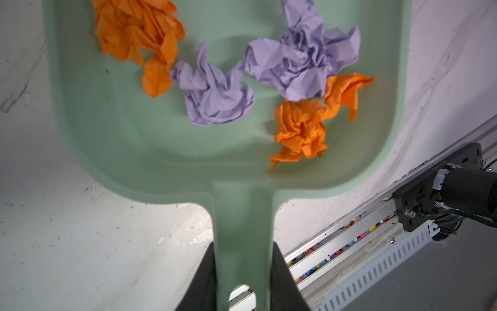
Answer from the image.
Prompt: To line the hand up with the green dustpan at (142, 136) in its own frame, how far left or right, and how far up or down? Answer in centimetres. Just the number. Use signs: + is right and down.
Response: [-5.5, -5.2]

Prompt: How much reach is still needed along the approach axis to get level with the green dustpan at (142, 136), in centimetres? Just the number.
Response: 3.0

